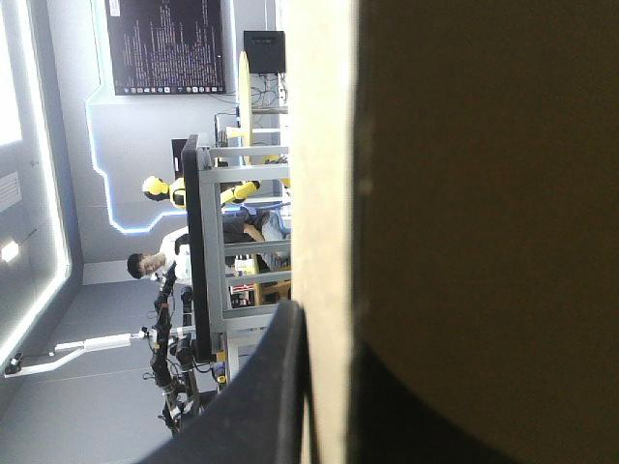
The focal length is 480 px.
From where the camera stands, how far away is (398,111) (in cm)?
6.9

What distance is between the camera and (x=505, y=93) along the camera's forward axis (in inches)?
2.69

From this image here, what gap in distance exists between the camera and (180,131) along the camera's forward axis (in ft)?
16.555

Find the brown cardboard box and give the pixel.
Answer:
(324, 193)

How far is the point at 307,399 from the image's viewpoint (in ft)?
0.318

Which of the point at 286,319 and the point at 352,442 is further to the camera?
the point at 286,319

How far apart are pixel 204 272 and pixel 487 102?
2.686m

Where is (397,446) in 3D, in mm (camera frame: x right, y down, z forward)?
(11, 30, 61)

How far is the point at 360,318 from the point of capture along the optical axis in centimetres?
7.5

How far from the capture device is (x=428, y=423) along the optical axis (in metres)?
0.066

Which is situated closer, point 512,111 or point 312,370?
point 512,111

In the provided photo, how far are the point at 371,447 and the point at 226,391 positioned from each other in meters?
0.027

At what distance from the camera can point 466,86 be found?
6.8cm

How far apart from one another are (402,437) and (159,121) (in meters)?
5.224

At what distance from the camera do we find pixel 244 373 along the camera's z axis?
0.272 feet

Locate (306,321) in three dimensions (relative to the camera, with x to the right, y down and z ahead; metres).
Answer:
(0.000, 0.024, 0.103)

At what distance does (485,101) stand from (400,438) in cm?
4.7
